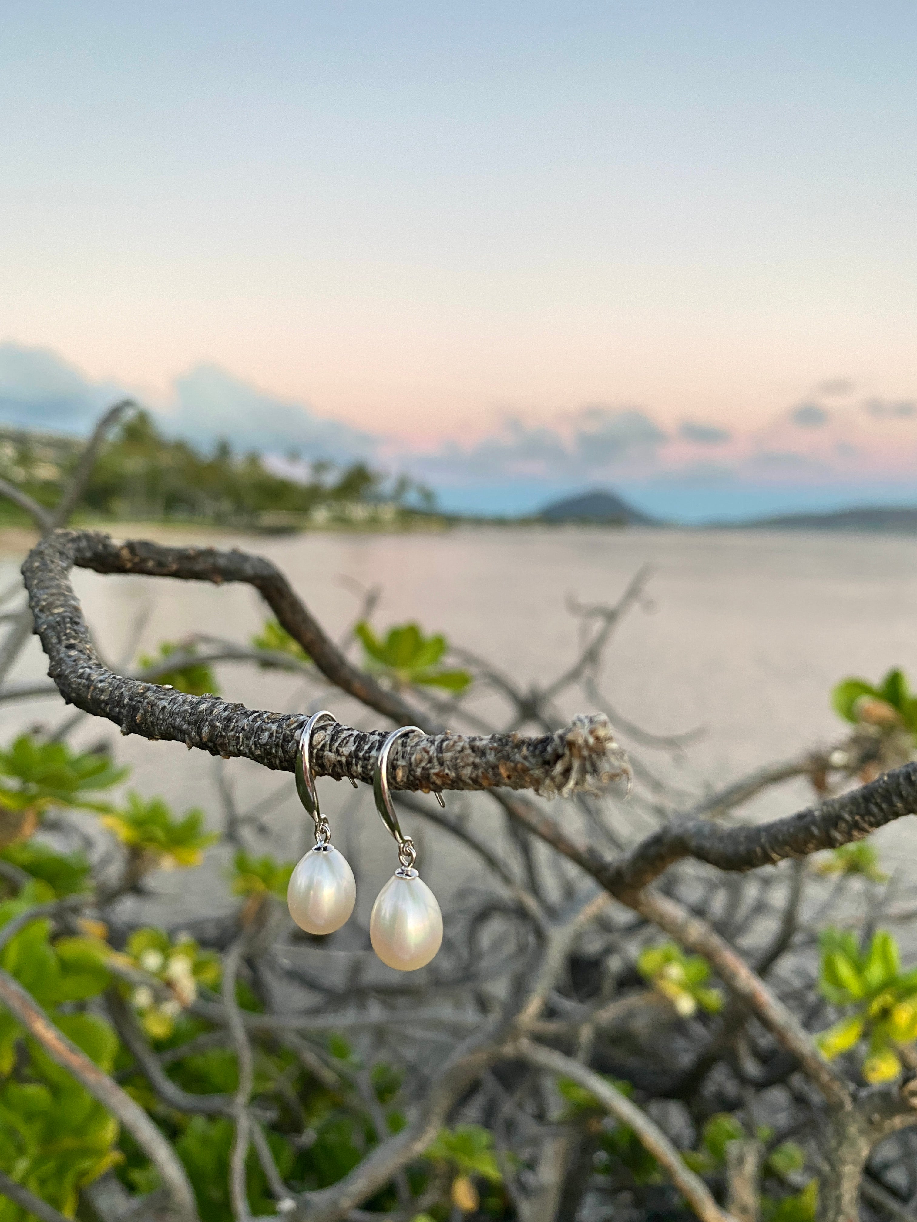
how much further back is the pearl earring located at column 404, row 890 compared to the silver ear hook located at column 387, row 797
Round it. 3 centimetres
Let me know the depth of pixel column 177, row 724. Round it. 12 centimetres
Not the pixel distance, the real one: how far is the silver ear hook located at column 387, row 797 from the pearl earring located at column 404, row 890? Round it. 3 centimetres
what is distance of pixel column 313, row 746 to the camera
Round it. 11 centimetres
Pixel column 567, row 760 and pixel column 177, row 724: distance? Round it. 5 centimetres
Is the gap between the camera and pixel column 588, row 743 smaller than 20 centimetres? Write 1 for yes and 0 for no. 1
